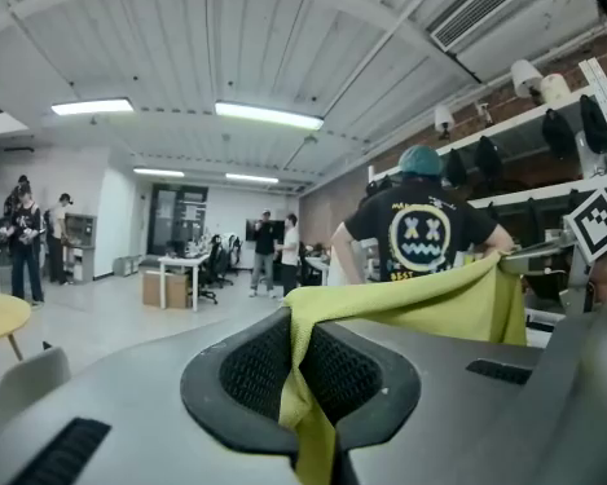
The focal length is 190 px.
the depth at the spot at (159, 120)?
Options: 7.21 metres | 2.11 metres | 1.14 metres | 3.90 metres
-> 2.11 metres
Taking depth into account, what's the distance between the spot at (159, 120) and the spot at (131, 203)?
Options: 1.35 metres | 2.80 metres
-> 2.80 metres
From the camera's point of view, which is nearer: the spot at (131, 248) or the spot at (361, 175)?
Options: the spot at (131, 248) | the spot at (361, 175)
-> the spot at (361, 175)
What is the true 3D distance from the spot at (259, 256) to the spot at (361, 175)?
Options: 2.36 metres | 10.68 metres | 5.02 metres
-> 2.36 metres
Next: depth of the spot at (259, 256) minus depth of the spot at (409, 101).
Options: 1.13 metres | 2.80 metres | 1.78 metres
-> 1.78 metres
